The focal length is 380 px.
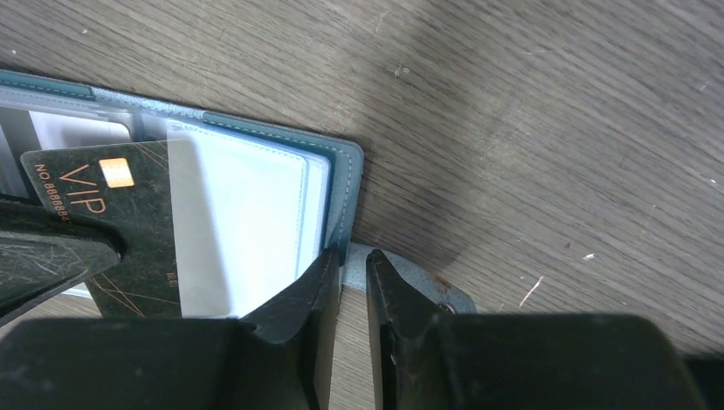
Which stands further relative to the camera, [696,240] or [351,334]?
[351,334]

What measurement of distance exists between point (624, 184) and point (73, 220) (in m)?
0.19

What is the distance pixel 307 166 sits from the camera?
12.7 centimetres

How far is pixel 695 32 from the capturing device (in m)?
0.10

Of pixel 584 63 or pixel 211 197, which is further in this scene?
pixel 211 197

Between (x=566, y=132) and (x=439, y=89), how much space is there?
41 mm

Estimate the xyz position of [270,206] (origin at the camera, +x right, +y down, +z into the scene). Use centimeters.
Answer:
(-3.3, 0.1, 13.7)

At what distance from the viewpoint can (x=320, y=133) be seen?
130mm

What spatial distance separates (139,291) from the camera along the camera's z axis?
0.511 feet

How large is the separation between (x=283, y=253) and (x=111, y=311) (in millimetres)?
84

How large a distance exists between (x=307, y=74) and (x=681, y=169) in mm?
119

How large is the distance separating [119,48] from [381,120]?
92 millimetres

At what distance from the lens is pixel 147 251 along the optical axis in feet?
0.48

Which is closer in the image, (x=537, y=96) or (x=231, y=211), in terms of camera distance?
(x=537, y=96)

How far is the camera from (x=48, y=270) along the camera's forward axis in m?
0.13

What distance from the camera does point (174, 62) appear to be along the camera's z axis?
0.416ft

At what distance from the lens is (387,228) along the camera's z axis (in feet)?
0.47

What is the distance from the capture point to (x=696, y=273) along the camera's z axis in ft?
0.43

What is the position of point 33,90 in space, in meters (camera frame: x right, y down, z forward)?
(-0.117, -0.041, 0.133)

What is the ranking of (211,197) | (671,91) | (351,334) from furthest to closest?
(351,334), (211,197), (671,91)

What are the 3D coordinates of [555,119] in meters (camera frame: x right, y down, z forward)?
(0.059, -0.026, 0.115)

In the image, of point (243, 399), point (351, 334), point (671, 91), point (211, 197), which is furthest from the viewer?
point (351, 334)
